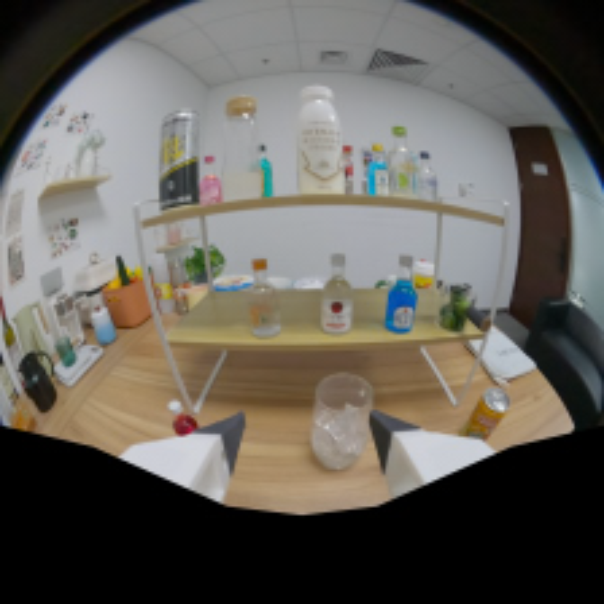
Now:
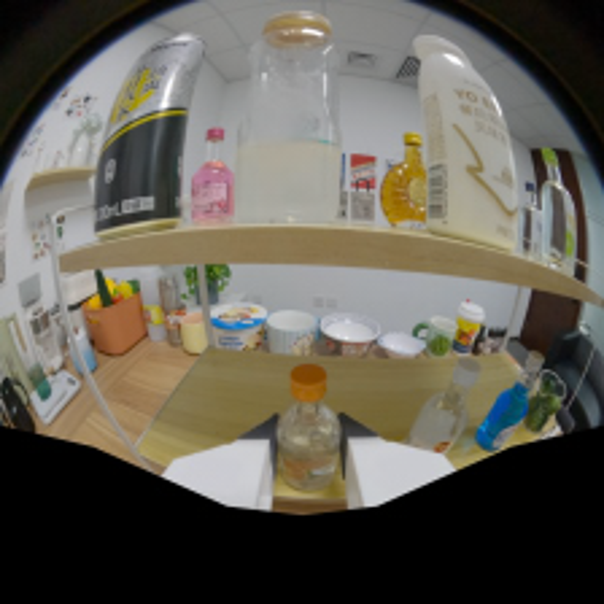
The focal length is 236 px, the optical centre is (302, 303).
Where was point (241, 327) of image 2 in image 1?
[234, 289]
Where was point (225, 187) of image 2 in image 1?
[217, 188]
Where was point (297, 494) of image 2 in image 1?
[256, 342]
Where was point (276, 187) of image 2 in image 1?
[235, 189]
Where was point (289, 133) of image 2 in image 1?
[237, 171]
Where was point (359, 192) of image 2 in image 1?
hidden
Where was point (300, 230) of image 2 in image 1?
[238, 201]
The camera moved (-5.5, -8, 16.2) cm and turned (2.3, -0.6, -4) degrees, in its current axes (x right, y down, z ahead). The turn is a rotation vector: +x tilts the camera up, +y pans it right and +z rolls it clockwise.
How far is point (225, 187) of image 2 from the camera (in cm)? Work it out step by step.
Same point in image 1: (217, 188)
Lens distortion: too large to triangulate
Depth ≈ 18.2 cm
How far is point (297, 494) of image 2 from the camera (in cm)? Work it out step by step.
Same point in image 1: (256, 342)
Lens distortion: too large to triangulate
Depth ≈ 12.5 cm
